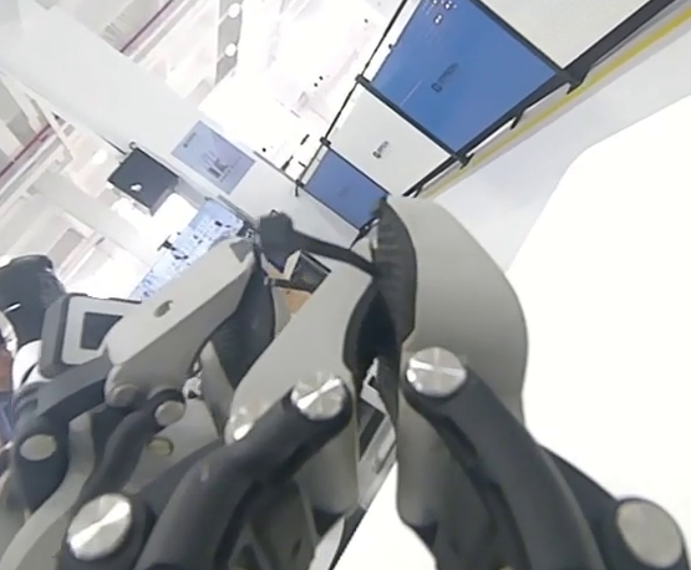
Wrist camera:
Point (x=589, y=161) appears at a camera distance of 2.0 feet.
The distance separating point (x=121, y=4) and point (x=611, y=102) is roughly 22.8 feet.
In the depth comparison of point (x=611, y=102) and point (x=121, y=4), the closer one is point (x=611, y=102).
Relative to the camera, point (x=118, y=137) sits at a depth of 17.6 feet.
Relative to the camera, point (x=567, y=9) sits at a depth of 8.5 feet.
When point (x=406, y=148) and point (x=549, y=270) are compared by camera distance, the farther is point (x=406, y=148).
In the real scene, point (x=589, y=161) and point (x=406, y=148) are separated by 12.3 feet, point to point.
